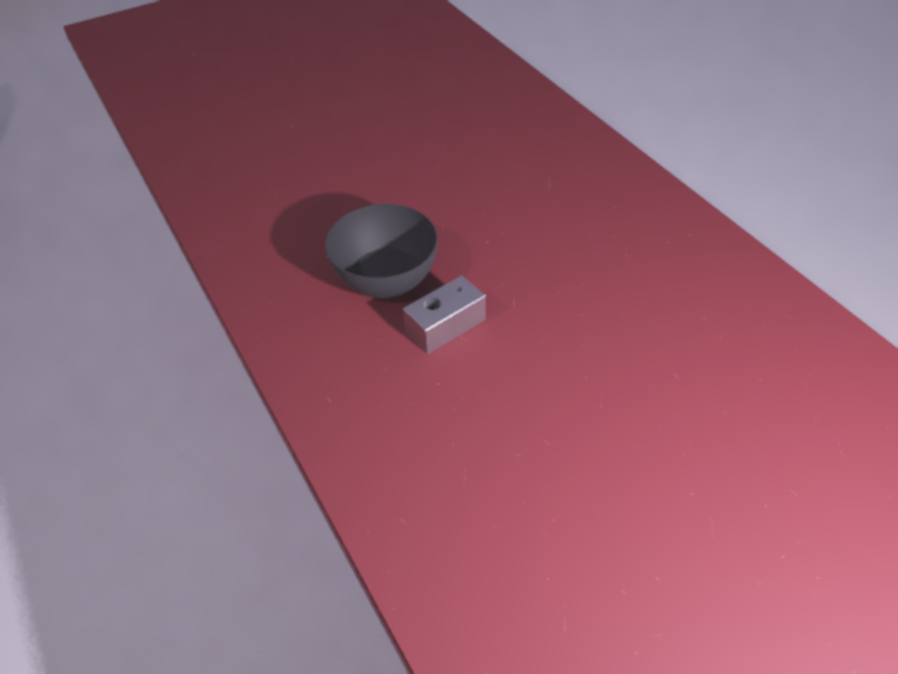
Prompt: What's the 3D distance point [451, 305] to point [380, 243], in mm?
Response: 174

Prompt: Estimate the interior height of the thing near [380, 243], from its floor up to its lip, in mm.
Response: 56

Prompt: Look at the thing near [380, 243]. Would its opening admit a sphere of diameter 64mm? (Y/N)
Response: Y

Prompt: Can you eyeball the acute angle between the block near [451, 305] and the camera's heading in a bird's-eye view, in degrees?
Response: 54

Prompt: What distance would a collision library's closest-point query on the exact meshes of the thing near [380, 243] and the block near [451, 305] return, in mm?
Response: 28

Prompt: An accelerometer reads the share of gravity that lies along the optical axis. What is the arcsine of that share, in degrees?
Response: 48

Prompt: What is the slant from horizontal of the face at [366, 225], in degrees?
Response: 71

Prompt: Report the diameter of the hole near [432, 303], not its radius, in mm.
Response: 21

